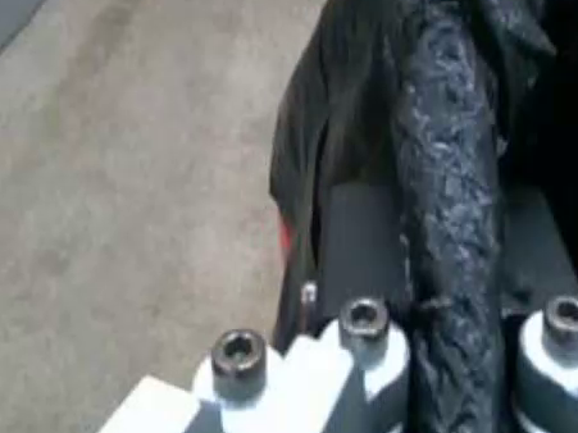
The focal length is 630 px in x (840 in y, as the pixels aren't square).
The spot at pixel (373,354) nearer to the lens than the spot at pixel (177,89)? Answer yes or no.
Yes.

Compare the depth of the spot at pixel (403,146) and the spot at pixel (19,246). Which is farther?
spot at pixel (19,246)

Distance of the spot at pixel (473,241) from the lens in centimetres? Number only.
10.1

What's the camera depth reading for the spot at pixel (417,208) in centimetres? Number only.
10.6

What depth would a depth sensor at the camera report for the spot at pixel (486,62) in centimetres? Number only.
11.5

